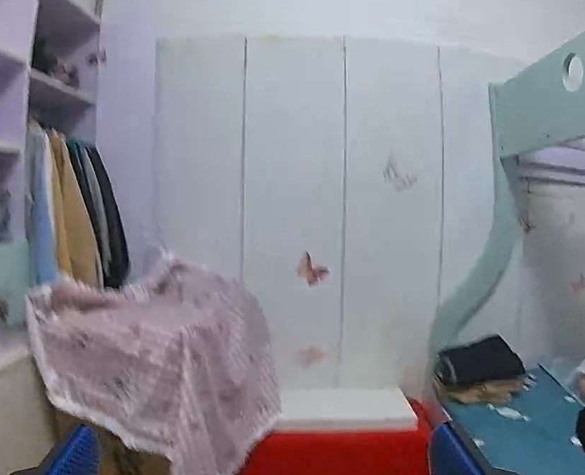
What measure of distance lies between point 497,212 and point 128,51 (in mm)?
1663

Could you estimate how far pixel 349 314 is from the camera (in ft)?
5.74

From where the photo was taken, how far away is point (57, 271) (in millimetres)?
1179

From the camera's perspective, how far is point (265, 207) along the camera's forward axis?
5.708 feet

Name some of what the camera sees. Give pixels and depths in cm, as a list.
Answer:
- red bench (332,458): 139.9 cm
- bed (536,440): 112.7 cm
- pink checked cloth (160,369): 96.4 cm

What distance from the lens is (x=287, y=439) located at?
1.41 m

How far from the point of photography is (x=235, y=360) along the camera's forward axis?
130.7 centimetres

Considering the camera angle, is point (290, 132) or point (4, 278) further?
point (290, 132)

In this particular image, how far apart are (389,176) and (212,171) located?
70.2 cm

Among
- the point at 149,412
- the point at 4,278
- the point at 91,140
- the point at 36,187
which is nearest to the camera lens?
the point at 149,412

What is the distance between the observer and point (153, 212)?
1675 mm

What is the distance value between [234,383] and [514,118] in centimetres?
138.7

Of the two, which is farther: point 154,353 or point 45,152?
point 45,152

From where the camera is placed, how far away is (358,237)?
1.74 m

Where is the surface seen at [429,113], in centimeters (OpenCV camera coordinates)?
(56.0, -52.2, 170.6)

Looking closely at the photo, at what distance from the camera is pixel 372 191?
1728mm

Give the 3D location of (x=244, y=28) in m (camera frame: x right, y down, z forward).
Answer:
(-0.191, -0.910, 1.739)

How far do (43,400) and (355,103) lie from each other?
1.53 m
